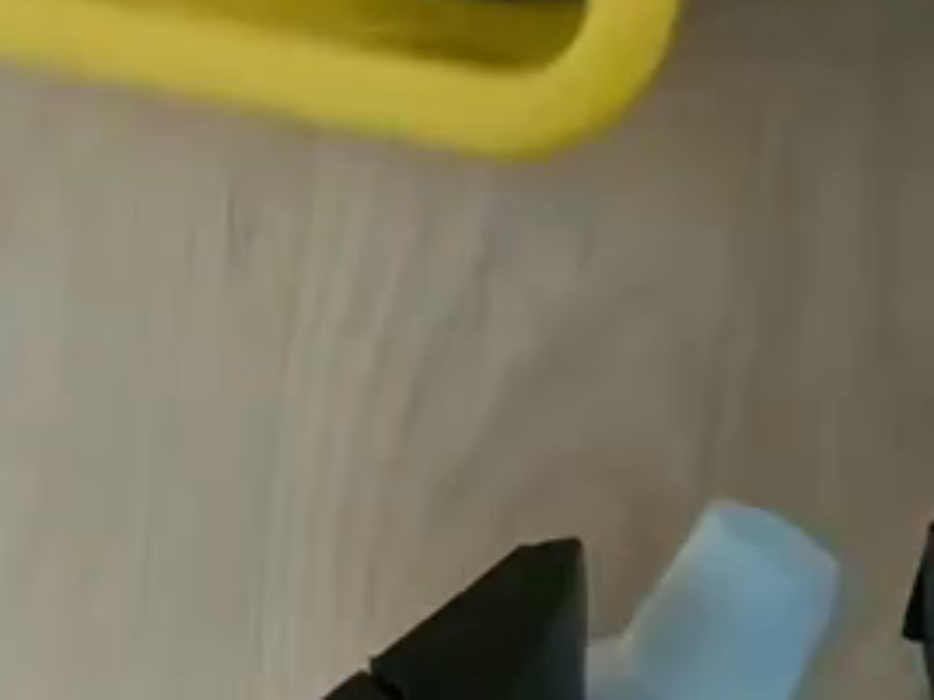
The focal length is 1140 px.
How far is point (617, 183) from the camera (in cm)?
11.7
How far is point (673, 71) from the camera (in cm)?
11.4
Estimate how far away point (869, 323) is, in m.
0.117
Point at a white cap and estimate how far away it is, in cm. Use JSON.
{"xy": [729, 621], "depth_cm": 11.4}
